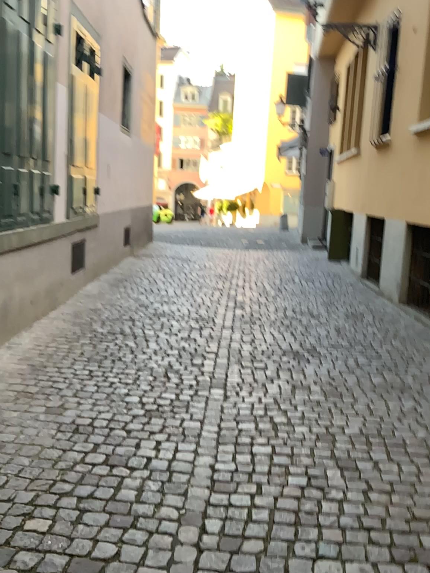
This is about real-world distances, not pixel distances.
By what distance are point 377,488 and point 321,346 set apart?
2248 millimetres

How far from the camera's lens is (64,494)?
8.33ft

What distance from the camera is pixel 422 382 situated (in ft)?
14.3

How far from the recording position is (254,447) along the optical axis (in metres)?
3.13

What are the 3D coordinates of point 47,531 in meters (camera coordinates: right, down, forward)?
(-0.62, 0.91, 2.28)

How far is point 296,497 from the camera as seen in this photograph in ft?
8.60

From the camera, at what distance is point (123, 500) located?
2533mm

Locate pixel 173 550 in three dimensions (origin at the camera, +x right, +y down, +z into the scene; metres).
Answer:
(-0.15, 0.96, 2.22)

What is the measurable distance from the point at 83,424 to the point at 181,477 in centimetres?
75

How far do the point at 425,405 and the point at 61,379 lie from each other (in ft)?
7.76

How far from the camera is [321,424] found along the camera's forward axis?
11.3 ft

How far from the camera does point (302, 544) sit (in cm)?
227

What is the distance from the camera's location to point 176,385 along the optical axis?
399cm

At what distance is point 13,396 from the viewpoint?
356cm

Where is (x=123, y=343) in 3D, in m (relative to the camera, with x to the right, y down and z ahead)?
(-0.72, 0.45, 4.74)
